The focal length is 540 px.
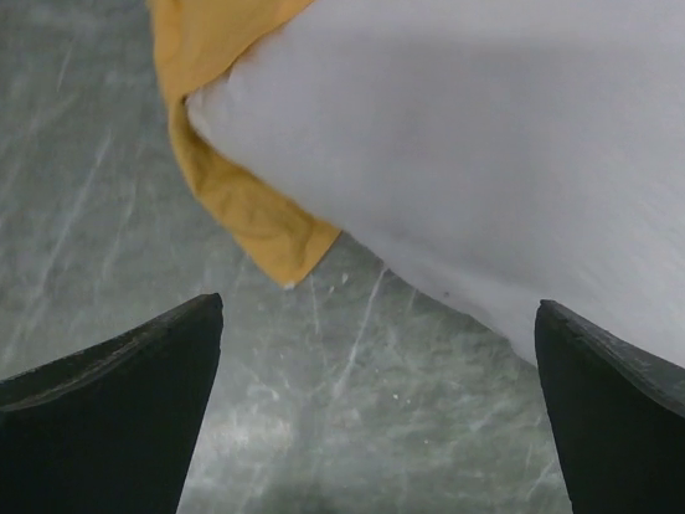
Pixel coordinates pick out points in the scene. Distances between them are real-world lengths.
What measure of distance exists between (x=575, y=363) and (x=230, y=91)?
0.253 m

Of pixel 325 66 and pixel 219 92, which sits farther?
pixel 219 92

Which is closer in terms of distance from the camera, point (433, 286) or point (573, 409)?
point (573, 409)

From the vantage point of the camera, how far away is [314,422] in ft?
1.397

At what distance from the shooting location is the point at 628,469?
0.278ft

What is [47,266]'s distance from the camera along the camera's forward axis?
42.2cm

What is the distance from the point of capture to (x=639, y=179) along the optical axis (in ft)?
0.625

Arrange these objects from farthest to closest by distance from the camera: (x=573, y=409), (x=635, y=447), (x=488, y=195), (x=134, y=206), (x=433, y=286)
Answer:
(x=134, y=206) → (x=433, y=286) → (x=488, y=195) → (x=573, y=409) → (x=635, y=447)

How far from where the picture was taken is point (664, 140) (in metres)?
0.182

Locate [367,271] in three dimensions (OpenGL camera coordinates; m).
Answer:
(0.021, -0.011, -0.421)

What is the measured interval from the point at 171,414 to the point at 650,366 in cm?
9.8

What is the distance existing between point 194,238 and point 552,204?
288mm

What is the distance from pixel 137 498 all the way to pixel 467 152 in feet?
0.573

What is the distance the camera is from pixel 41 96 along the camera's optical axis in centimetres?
41.8

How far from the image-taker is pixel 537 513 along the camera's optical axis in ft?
1.405

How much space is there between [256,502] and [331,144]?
11.84 inches

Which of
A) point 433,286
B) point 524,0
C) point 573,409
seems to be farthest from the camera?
point 433,286

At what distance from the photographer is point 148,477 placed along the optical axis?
4.39 inches

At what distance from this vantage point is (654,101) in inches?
7.07

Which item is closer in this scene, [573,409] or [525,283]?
[573,409]

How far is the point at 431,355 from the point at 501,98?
0.850ft

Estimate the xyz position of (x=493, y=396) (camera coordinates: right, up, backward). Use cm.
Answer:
(12.2, -11.3, -42.5)

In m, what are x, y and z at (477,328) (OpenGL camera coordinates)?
(0.109, -0.057, -0.423)
